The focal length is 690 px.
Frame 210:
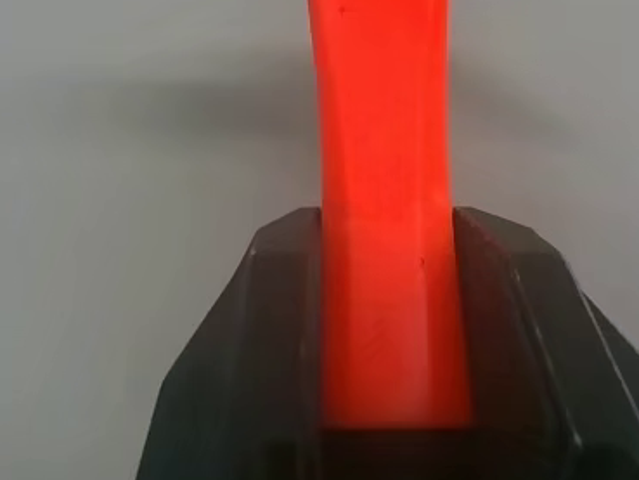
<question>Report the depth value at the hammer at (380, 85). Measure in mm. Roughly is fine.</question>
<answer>I'd say 89 millimetres.</answer>
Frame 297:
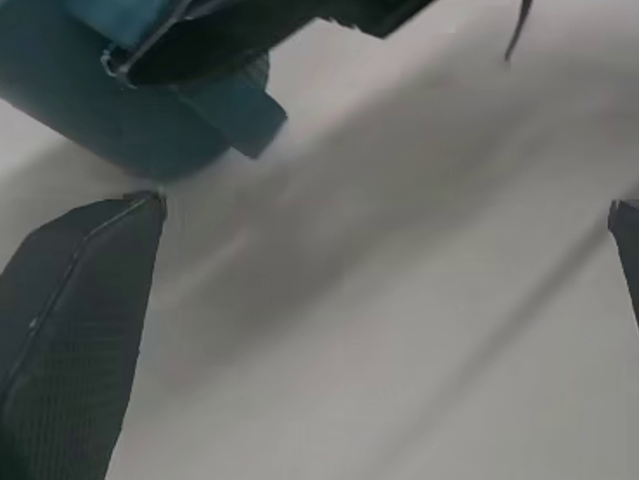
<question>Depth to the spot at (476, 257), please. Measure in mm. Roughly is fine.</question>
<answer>Its depth is about 248 millimetres.</answer>
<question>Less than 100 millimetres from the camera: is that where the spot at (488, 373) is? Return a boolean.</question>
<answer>false</answer>
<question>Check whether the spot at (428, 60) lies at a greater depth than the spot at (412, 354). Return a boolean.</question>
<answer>true</answer>
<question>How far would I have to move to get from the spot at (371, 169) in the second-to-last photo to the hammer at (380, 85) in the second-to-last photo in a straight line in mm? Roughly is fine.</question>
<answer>Estimated: 11 millimetres.</answer>
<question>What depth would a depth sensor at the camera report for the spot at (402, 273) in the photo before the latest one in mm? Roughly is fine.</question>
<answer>About 85 millimetres from the camera.</answer>
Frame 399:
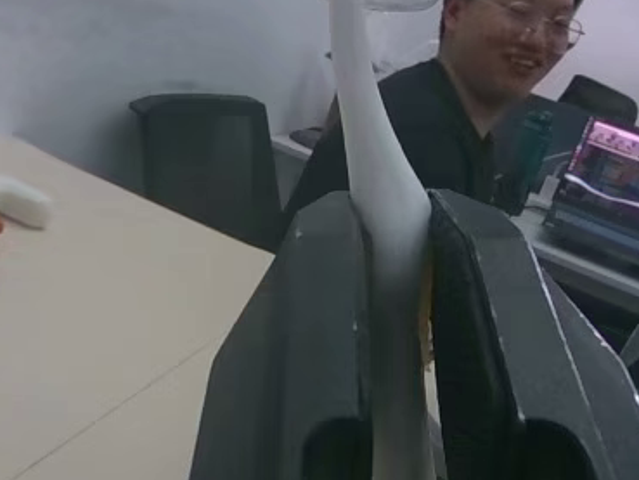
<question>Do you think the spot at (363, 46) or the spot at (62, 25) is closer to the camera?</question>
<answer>It's the spot at (363, 46).</answer>
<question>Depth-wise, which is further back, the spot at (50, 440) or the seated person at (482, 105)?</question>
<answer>Farther: the seated person at (482, 105)</answer>
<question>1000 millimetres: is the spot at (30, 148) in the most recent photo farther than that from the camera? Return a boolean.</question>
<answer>false</answer>
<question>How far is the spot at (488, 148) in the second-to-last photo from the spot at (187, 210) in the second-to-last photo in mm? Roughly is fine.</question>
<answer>Roughly 122 millimetres in a straight line.</answer>
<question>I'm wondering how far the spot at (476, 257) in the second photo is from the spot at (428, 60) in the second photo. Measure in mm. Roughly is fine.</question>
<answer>Best guess: 98 millimetres.</answer>
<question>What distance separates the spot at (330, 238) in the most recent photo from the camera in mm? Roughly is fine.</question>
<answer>It's roughly 78 millimetres from the lens.</answer>
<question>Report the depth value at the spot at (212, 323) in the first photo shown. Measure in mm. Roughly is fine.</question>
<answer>I'd say 71 millimetres.</answer>
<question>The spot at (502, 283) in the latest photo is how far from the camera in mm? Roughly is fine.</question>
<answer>About 72 millimetres.</answer>
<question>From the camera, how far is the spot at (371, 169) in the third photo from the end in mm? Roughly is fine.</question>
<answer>It's roughly 88 millimetres from the lens.</answer>
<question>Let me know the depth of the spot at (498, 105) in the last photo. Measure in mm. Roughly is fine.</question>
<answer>Estimated at 898 millimetres.</answer>
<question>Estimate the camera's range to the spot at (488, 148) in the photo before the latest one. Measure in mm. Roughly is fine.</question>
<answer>Close to 271 millimetres.</answer>
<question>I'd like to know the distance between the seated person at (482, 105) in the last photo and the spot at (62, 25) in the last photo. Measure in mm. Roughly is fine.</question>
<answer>Roughly 599 millimetres in a straight line.</answer>
